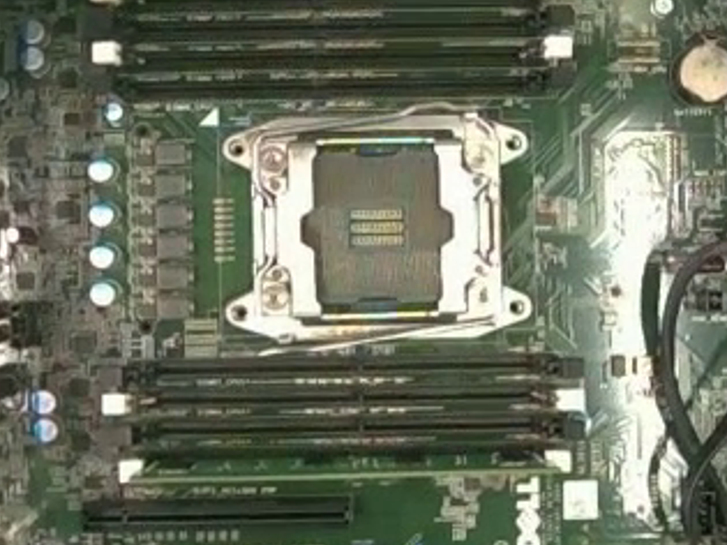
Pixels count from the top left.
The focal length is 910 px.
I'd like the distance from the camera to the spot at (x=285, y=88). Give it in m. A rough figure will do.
It's 0.31 m away.
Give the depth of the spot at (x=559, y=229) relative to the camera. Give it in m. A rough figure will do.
I'd estimate 0.32 m.
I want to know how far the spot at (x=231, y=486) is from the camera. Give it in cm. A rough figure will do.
About 32 cm from the camera.
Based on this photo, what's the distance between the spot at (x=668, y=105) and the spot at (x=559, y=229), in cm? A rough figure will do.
Around 6 cm, point to point.
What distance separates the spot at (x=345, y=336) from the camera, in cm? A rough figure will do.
Roughly 31 cm.
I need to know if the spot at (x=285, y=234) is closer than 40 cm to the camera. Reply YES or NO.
YES
